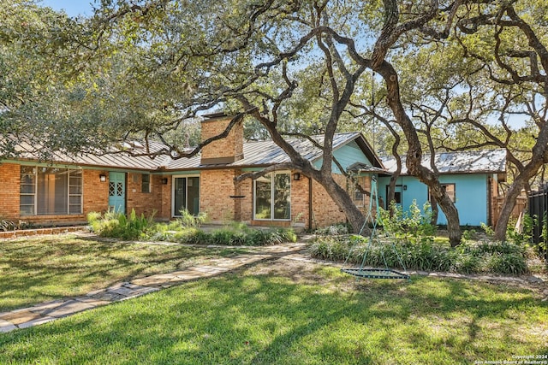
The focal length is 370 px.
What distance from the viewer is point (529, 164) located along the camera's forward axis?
27.6 ft

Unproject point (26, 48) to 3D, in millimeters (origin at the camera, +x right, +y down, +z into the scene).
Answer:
(-4144, -2248, 6117)

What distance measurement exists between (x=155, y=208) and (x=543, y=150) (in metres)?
15.3

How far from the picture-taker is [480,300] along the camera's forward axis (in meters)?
4.96

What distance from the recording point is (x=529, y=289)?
5.54m

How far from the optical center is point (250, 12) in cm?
770

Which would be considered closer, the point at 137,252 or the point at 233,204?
the point at 137,252

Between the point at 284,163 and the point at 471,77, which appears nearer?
the point at 284,163

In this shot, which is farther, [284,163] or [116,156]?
[116,156]

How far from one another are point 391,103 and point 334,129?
300 cm

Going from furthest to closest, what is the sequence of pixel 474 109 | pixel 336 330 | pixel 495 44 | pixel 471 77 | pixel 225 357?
pixel 474 109, pixel 471 77, pixel 495 44, pixel 336 330, pixel 225 357

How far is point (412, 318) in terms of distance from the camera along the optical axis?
13.9ft

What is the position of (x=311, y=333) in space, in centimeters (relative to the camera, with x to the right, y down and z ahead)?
(38, 155, 374)

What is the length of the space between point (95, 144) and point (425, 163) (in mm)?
14900

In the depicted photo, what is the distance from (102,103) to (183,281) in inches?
227

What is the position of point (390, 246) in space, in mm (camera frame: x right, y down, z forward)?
(2426, 1333, 7594)

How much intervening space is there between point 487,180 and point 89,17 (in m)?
15.8

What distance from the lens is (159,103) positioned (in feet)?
28.9

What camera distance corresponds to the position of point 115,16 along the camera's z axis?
19.2 ft

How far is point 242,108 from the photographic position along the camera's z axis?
12.7 m

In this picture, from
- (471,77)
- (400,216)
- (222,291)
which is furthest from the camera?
(471,77)

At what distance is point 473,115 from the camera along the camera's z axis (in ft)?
62.9

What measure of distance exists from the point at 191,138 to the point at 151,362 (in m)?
33.7
